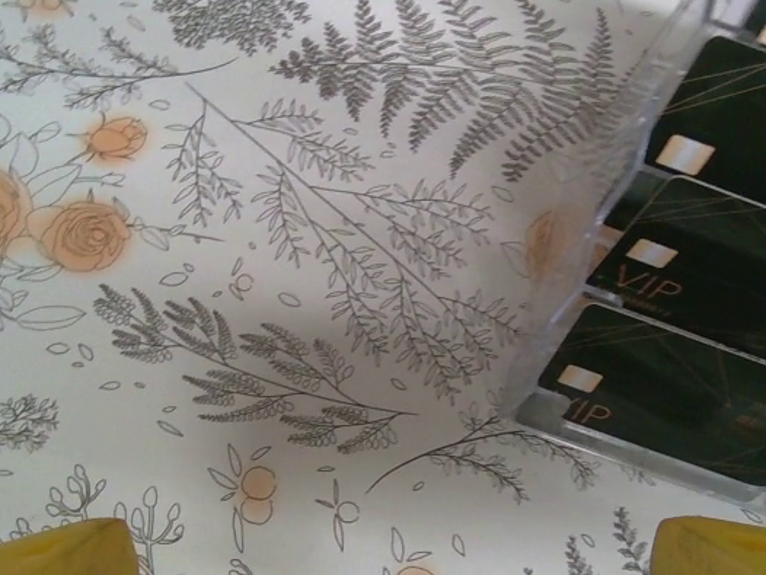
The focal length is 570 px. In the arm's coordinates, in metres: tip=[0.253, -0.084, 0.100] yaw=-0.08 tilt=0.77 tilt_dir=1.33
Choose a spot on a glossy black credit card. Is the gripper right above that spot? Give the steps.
Glossy black credit card: pixel (647, 383)
Going straight down, the gripper lands at: (372, 528)
Gap right in the image ≈ 0.078 m
Gap up in the image ≈ 0.039 m
Image right, in the arm's axes = (cos(yaw), sin(yaw)) = (cos(-0.08), sin(-0.08)) = (0.997, -0.080)
Image up, in the arm's axes = (-sin(yaw), cos(yaw)) = (0.080, 0.997)
Move = gap right × image right + gap up × image up = 0.078 × (0.997, -0.080) + 0.039 × (0.080, 0.997) = (0.081, 0.033) m
Target = tip + move = (0.253, -0.084) + (0.081, 0.033) = (0.334, -0.051) m
Distance to move = √(0.081² + 0.033²) = 0.087 m
Lined up (within 0.02 m)? 0.087 ≥ 0.02, so no
